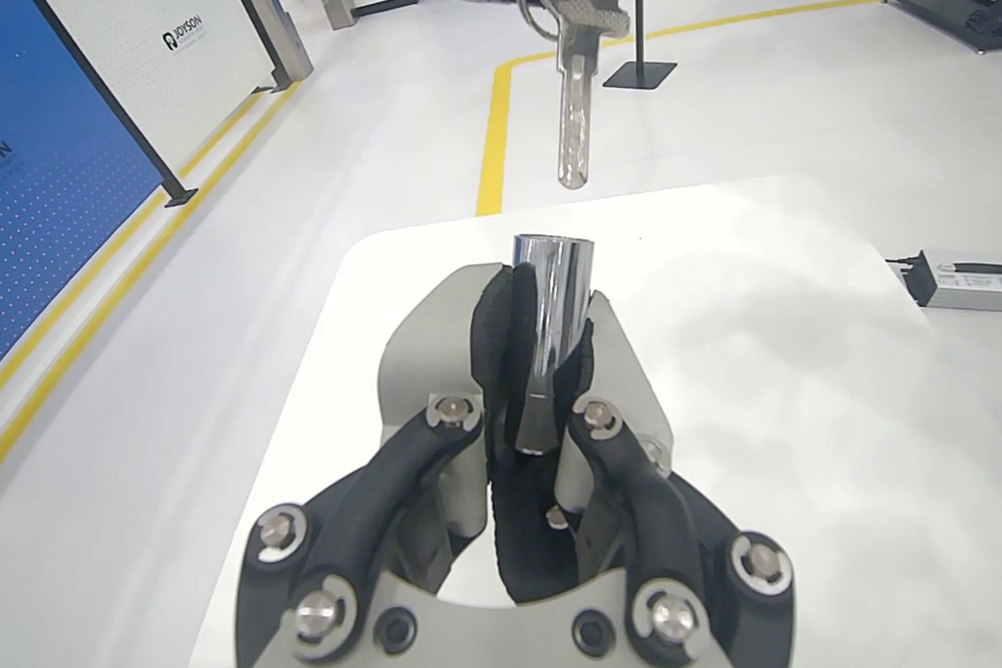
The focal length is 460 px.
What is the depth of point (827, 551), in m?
0.286
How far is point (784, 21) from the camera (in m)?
2.487
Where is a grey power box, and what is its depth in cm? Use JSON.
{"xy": [969, 267], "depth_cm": 102.1}
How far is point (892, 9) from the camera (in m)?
2.329
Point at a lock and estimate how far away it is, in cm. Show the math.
Position in the image: (551, 292)
Edges: (542, 453), (554, 236)
Apparent span = √((554 − 542)² + (453 − 236)²) = 217 px
Actual span ≈ 4.8 cm
Distance = focal length × actual span ÷ apparent span = 460 × 4.8 ÷ 217 = 10.2 cm
